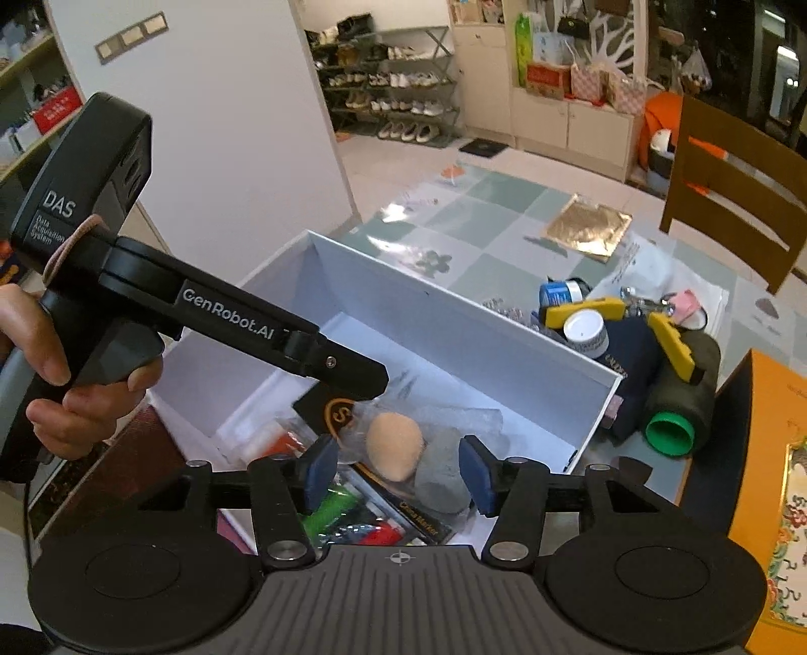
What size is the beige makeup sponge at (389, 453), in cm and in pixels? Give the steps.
Physical span ≈ 4.6 cm
Edges: (381, 477), (404, 415)
Span in pixels = √((404 − 381)² + (477 − 415)²) = 66 px
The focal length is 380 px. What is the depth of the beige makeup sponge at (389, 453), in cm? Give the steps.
Distance = focal length × physical span ÷ span in pixels = 380 × 4.6 ÷ 66 = 26.5 cm
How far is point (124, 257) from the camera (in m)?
0.099
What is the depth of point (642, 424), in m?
0.249
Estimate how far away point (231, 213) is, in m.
1.308
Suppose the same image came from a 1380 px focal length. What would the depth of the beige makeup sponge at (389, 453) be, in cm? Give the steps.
Distance = focal length × physical span ÷ span in pixels = 1380 × 4.6 ÷ 66 = 96.2 cm
